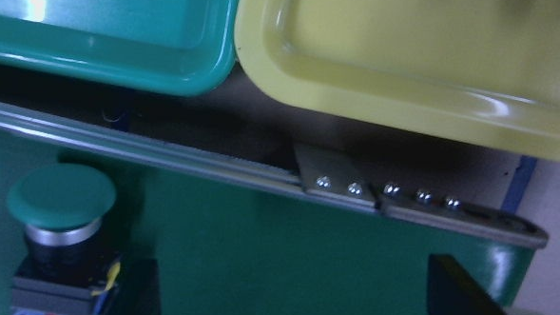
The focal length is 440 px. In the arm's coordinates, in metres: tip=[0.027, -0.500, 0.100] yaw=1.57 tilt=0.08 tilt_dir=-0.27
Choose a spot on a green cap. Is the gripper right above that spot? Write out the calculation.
Green cap: pixel (60, 197)
Going straight down, the gripper lands at: (286, 224)
Gap right in the image ≈ -0.094 m
Gap up in the image ≈ 0.019 m
Image right, in the arm's axes = (cos(yaw), sin(yaw)) = (cos(1.57), sin(1.57)) = (0.001, 1.000)
Image up, in the arm's axes = (-sin(yaw), cos(yaw)) = (-1.000, 0.001)
Move = gap right · image right + gap up · image up = -0.094 · (0.001, 1.000) + 0.019 · (-1.000, 0.001) = (-0.019, -0.094) m
Goal = tip + move = (0.027, -0.500) + (-0.019, -0.094) = (0.008, -0.594) m
Distance to move = √((-0.019)² + (-0.094)²) = 0.096 m
Lined up (within 0.02 m)? 0.096 ≥ 0.02, so no
